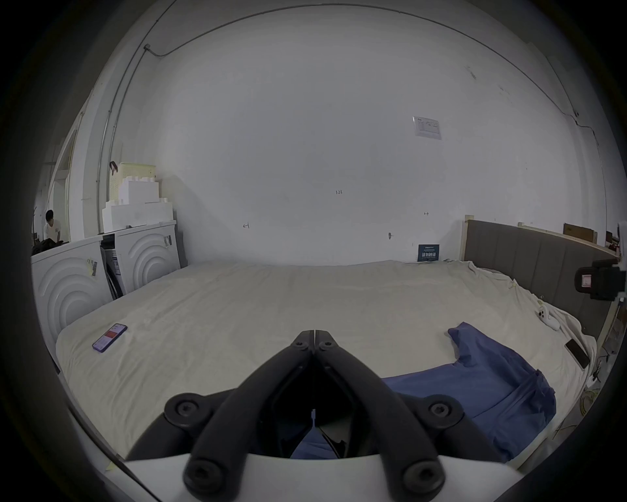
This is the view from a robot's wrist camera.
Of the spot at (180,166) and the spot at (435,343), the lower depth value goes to the spot at (435,343).
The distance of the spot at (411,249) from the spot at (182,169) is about 186.8 cm.
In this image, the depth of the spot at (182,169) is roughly 117.1 cm.
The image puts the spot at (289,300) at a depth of 68.5 cm.
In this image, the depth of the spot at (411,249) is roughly 115.7 cm.
